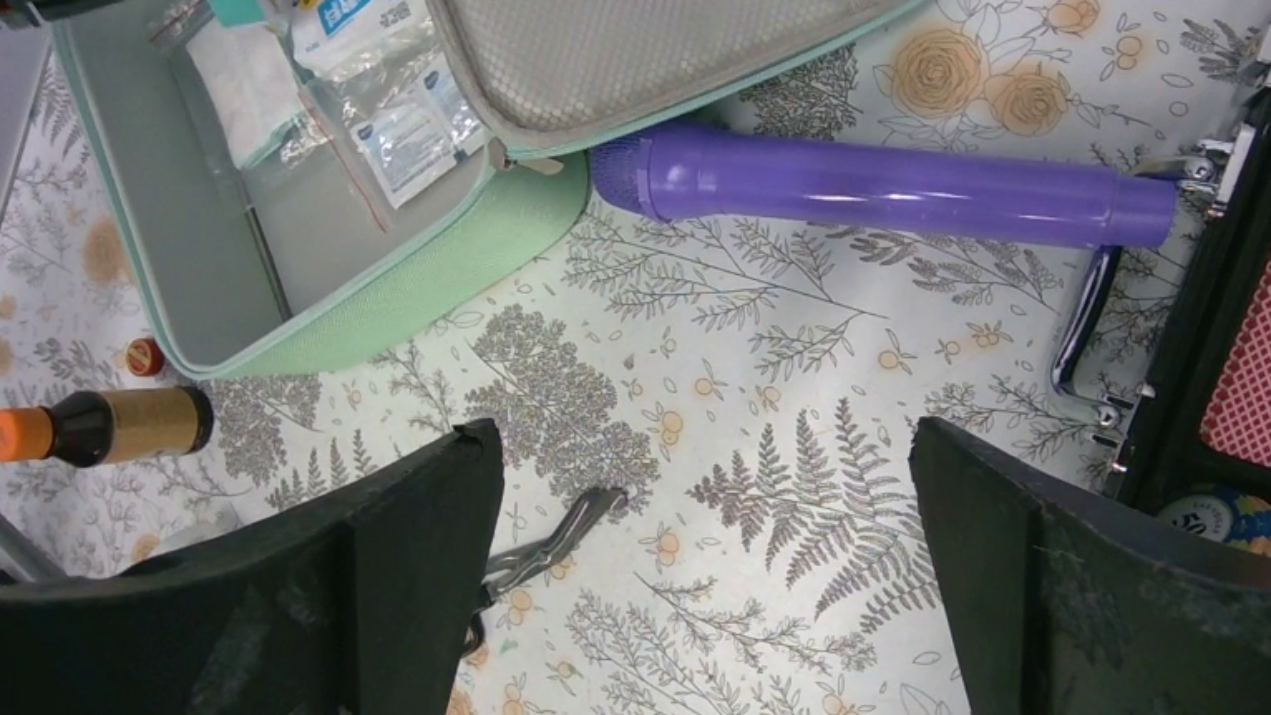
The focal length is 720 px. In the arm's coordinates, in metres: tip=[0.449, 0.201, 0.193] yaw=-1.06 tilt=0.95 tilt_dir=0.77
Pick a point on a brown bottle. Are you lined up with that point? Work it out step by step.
Brown bottle: pixel (110, 427)
Going straight down, the gripper lands at: (852, 397)
Offset right in the picture ≈ -0.413 m
Offset up in the picture ≈ -0.019 m
Picture right, in the arm's axes = (cos(yaw), sin(yaw)) = (cos(-1.06), sin(-1.06)) = (0.489, -0.872)
Picture up, in the arm's axes = (-sin(yaw), cos(yaw)) = (0.872, 0.489)
Move = offset right * picture right + offset up * picture up = -0.413 * (0.489, -0.872) + (-0.019) * (0.872, 0.489) = (-0.219, 0.351) m
Target = tip + move = (0.449, 0.201) + (-0.219, 0.351) = (0.230, 0.552) m
Length of the move = sqrt((-0.219)^2 + 0.351^2) = 0.414 m
Lined up (within 0.02 m)? 0.414 >= 0.02, so no
